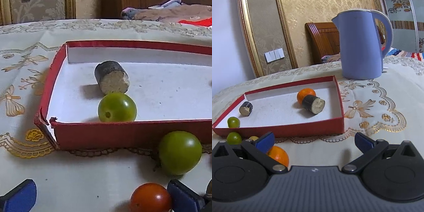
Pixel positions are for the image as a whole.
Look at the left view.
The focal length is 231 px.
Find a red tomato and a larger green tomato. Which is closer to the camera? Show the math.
Red tomato: at (150, 202), depth ≈ 13.0 cm
Larger green tomato: at (179, 152), depth ≈ 15.7 cm
Comparison: 13.0 < 15.7
Closer to the camera: red tomato
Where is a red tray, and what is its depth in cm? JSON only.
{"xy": [180, 124], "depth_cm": 17.1}
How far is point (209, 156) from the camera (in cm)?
18.6
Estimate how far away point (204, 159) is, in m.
0.18
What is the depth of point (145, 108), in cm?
24.1
